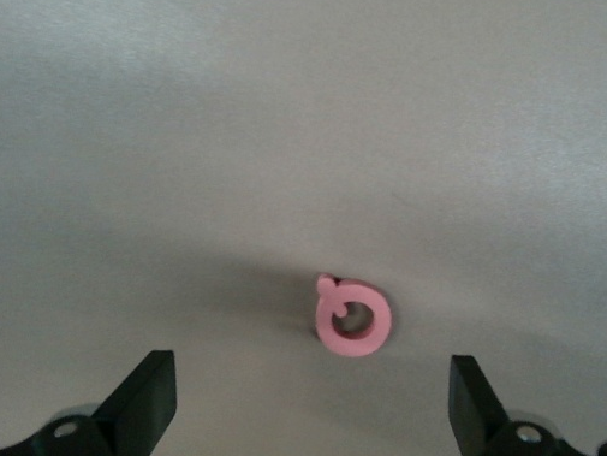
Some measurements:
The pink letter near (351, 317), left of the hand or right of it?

right

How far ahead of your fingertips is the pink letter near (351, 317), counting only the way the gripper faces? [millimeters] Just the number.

39

